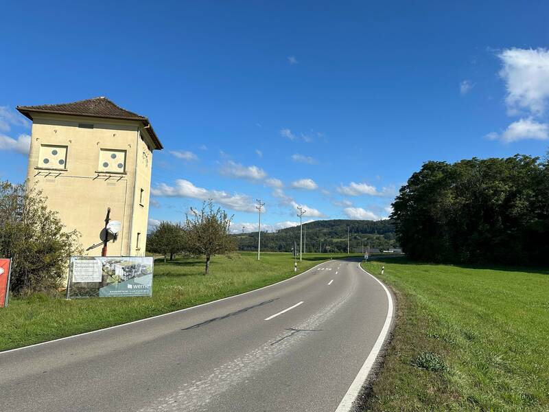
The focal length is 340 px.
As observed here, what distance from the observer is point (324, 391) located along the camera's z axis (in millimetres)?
4656

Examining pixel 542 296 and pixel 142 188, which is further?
pixel 142 188

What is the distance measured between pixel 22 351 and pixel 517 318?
13.6 meters

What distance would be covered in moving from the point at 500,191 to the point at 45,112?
50743 millimetres

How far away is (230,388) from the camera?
186 inches

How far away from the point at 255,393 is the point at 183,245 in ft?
93.6

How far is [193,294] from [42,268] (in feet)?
23.1

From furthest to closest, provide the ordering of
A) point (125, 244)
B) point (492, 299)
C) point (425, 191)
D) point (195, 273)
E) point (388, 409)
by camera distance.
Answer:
point (425, 191) → point (195, 273) → point (125, 244) → point (492, 299) → point (388, 409)

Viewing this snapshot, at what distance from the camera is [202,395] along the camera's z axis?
4508 millimetres

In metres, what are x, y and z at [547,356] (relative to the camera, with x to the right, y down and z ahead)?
(5.39, 2.97, 6.68)

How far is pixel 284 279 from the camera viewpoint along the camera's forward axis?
24547mm

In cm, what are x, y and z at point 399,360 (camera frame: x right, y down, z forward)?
(209, 260, 568)

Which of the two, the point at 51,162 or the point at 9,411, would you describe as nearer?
the point at 9,411

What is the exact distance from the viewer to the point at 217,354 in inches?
250

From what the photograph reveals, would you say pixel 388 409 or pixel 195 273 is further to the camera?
pixel 195 273

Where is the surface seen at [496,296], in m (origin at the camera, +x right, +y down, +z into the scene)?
(10.60, 4.34, 16.14)

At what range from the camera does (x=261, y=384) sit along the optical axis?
487cm

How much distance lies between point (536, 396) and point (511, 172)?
52773 mm

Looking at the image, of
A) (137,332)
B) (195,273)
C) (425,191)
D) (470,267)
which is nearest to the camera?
(137,332)

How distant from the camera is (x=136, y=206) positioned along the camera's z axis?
70.7ft

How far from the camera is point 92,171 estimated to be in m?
21.0

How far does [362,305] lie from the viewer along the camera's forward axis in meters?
12.5

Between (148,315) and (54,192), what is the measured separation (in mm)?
14020
